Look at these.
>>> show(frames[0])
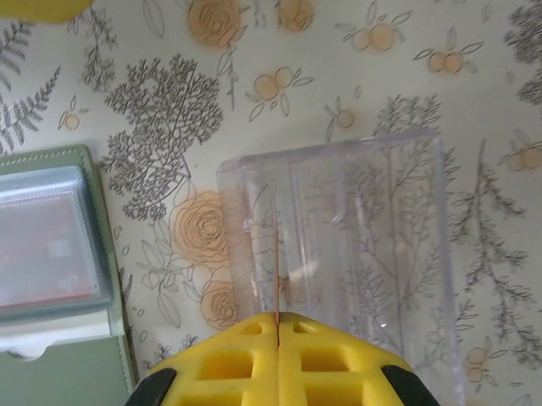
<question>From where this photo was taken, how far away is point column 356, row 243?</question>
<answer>That's 168mm.</answer>
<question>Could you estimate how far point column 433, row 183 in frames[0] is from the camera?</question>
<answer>About 166mm.</answer>
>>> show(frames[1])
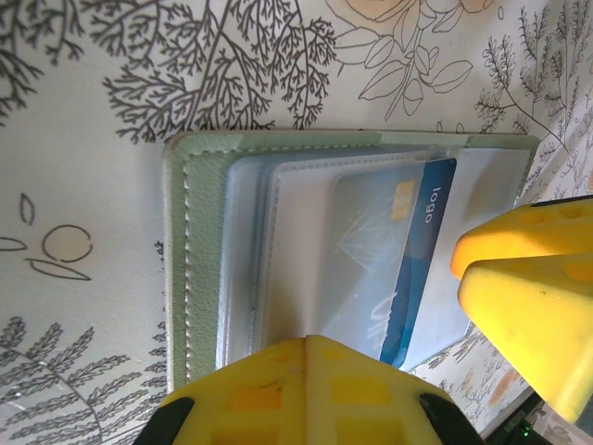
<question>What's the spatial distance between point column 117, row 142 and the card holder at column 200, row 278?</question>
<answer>Close to 32mm.</answer>
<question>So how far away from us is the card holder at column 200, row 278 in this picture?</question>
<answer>77mm from the camera.</answer>
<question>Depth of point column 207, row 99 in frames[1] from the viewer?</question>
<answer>That's 68mm.</answer>
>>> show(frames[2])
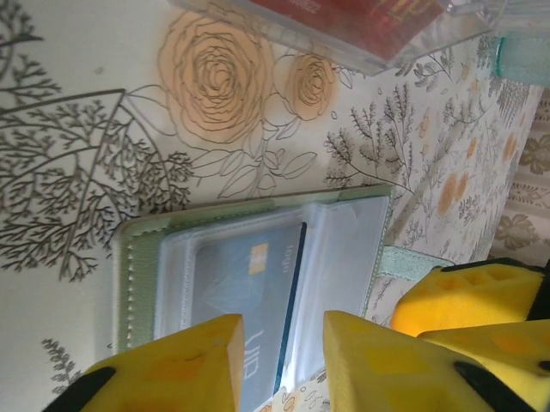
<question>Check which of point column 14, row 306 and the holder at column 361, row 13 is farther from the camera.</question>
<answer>Looks like the holder at column 361, row 13.</answer>
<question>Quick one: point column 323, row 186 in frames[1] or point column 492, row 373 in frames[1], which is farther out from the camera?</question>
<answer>Point column 492, row 373 in frames[1] sits farther back.</answer>
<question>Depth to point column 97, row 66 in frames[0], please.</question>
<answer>About 167mm.</answer>
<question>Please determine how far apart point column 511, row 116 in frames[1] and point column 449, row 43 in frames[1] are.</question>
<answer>That's roughly 58mm.</answer>
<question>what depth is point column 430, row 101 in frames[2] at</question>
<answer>209mm from the camera.</answer>
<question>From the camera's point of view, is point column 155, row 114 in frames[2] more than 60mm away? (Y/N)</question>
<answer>Y</answer>
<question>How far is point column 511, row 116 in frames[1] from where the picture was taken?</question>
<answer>It's about 144mm away.</answer>
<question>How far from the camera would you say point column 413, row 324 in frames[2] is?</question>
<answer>Looks like 141mm.</answer>
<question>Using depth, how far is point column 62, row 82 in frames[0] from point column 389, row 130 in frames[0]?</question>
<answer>Roughly 169mm in a straight line.</answer>
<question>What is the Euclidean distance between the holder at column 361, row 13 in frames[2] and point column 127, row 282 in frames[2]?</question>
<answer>I'd say 107mm.</answer>
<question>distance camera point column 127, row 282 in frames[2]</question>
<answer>Approximately 93mm.</answer>
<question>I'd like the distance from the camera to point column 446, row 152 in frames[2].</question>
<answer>About 261mm.</answer>
